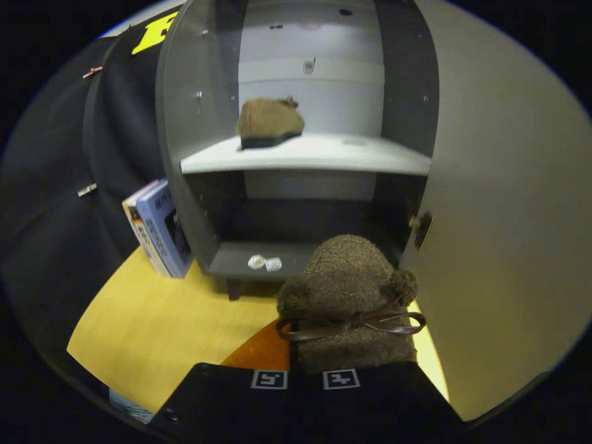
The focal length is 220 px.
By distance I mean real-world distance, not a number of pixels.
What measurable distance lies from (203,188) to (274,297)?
0.289 m

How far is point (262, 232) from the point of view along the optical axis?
17.27 inches

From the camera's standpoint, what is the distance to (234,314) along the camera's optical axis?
395mm

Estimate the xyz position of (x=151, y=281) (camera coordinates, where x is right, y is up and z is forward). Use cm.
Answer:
(-38.7, -17.6, 45.9)

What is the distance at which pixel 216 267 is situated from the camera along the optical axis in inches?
13.74

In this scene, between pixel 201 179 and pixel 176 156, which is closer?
pixel 176 156

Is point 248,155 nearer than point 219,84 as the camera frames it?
Yes

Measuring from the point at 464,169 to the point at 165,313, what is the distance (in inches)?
23.20

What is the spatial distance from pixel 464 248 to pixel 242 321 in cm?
40.3

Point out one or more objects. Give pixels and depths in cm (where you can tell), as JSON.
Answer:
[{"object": "shoe cabinet", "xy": [191, 147], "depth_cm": 27.6}, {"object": "light shelf", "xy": [309, 155], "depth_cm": 25.1}, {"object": "black booth cloth", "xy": [72, 180]}, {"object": "thin dark ribbon bow", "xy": [352, 323]}, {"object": "door", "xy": [513, 232]}, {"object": "brown fuzzy shoe", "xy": [348, 298]}]

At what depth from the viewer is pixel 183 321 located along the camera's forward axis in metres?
0.368

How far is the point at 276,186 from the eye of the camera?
568mm

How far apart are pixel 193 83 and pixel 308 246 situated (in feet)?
1.261

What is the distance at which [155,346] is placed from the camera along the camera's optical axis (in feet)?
0.978

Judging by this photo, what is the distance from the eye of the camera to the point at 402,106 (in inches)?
12.32

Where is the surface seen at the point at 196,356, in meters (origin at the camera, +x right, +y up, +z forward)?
(-0.193, -0.286, 0.299)

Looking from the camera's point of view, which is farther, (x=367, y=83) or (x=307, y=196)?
(x=307, y=196)

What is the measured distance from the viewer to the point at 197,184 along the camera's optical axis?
0.309 m
